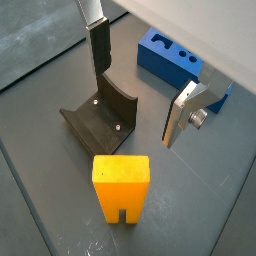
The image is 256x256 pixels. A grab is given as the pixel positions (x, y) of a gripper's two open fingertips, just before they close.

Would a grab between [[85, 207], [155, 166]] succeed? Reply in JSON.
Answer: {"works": true}

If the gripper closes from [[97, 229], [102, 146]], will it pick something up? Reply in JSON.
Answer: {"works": true}

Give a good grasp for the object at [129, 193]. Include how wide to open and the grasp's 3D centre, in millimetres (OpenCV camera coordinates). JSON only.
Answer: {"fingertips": [[119, 227], [120, 148]], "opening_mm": 65, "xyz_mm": [-5, 45, 168]}

